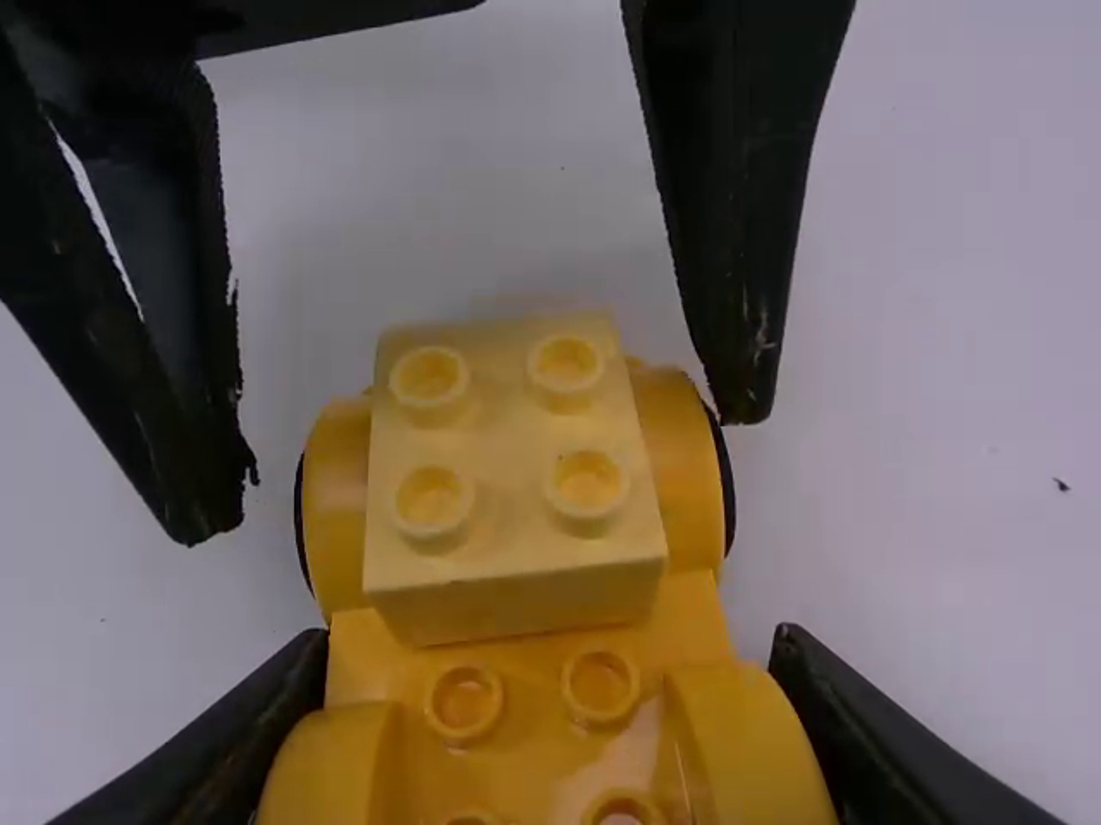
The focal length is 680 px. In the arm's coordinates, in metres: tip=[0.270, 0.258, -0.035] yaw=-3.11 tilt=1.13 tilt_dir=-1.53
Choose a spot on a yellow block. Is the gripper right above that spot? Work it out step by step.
Yellow block: at (513, 519)
Spot straight below the gripper: (557, 667)
Gap right in the image: about -0.004 m
Gap up in the image: about 0.006 m
Image right, in the arm's axes = (cos(yaw), sin(yaw)) = (cos(-3.11), sin(-3.11)) = (-1.000, -0.032)
Image up, in the arm's axes = (-sin(yaw), cos(yaw)) = (0.032, -1.000)
Move = gap right * image right + gap up * image up = -0.004 * (-1.000, -0.032) + 0.006 * (0.032, -1.000) = (0.004, -0.006) m
Goal = tip + move = (0.270, 0.258) + (0.004, -0.006) = (0.274, 0.252) m
Length of the move = sqrt(0.004^2 + (-0.006)^2) = 0.007 m
Lined up (within 0.02 m)? 0.007 < 0.02, so yes
